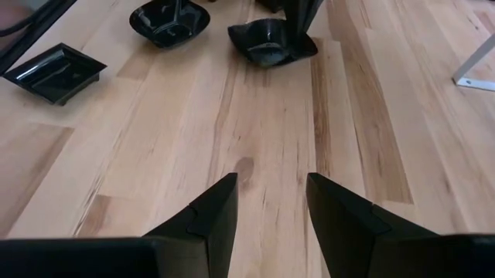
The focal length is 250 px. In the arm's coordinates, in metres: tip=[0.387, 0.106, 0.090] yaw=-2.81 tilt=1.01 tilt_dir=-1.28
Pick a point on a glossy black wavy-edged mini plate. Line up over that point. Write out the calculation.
Glossy black wavy-edged mini plate: at (168, 22)
Where the gripper would land: (257, 243)
Offset right in the image ≈ -0.112 m
Offset up in the image ≈ 0.259 m
Image right, in the arm's axes = (cos(yaw), sin(yaw)) = (cos(-2.81), sin(-2.81)) = (-0.946, -0.326)
Image up, in the arm's axes = (-sin(yaw), cos(yaw)) = (0.326, -0.946)
Move = offset right × image right + offset up × image up = -0.112 × (-0.946, -0.326) + 0.259 × (0.326, -0.946) = (0.190, -0.209) m
Goal = tip + move = (0.387, 0.106) + (0.190, -0.209) = (0.577, -0.103) m
Length of the move = √(0.190² + (-0.209)²) = 0.282 m
Already lined up (within 0.02 m)? 0.282 ≥ 0.02, so no
